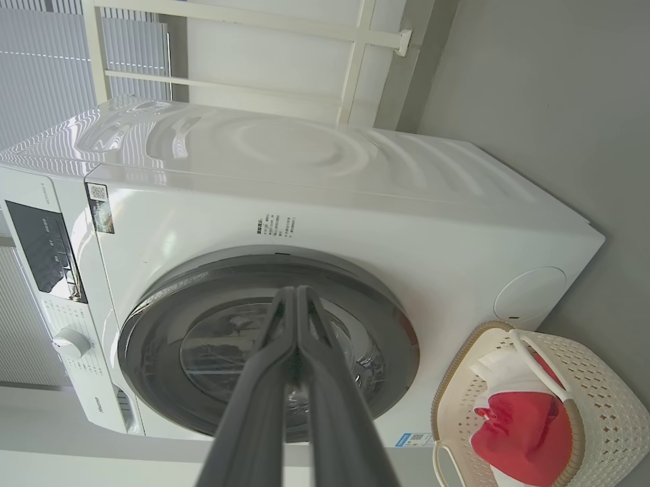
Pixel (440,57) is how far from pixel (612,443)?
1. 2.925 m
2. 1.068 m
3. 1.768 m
2.
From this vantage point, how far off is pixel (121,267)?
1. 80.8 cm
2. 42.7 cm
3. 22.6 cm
2.
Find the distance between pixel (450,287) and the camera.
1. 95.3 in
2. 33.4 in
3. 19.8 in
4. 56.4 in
3.
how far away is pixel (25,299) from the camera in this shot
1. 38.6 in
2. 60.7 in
2.
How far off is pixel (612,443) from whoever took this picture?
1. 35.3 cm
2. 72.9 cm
1.
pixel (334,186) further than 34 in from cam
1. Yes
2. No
2.
